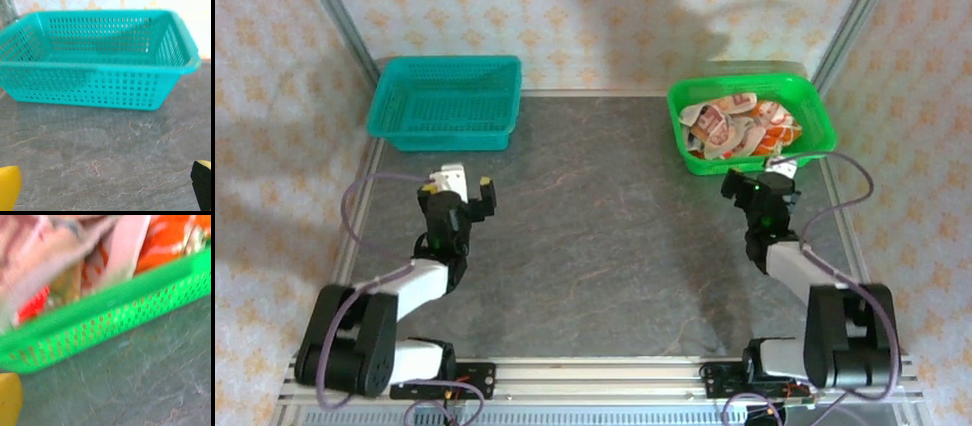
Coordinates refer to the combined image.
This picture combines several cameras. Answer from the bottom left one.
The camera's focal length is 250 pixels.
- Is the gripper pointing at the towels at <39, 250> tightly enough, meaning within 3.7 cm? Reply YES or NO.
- NO.
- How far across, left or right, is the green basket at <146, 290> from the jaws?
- 0.2 cm right.
